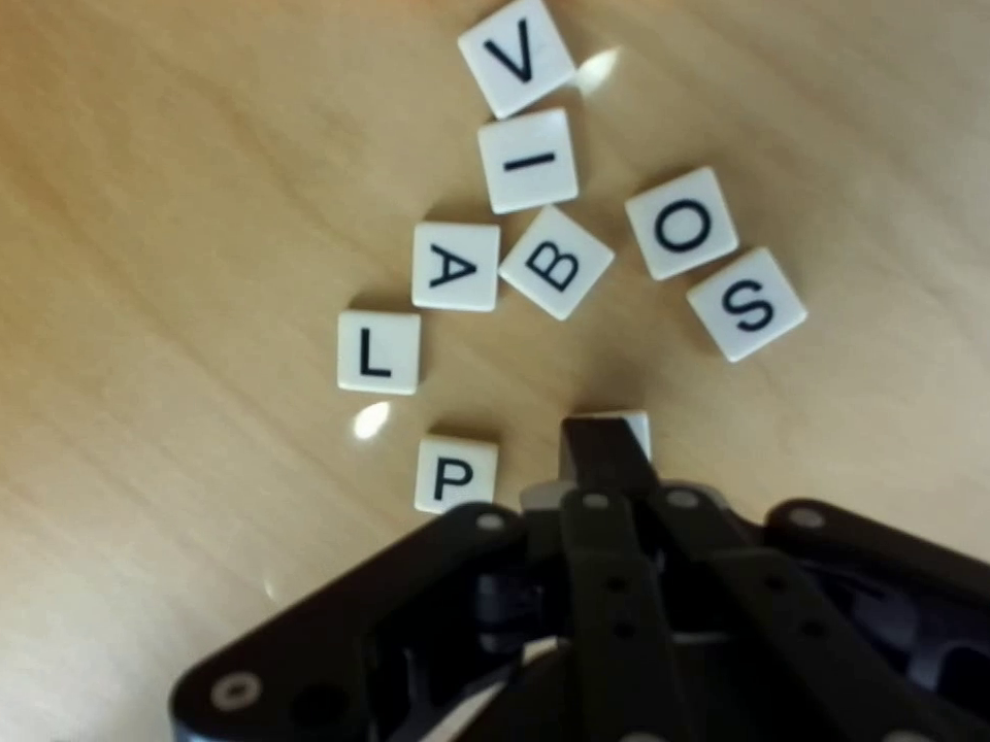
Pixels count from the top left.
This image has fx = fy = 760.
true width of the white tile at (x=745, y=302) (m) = 0.019
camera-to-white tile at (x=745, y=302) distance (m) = 0.161
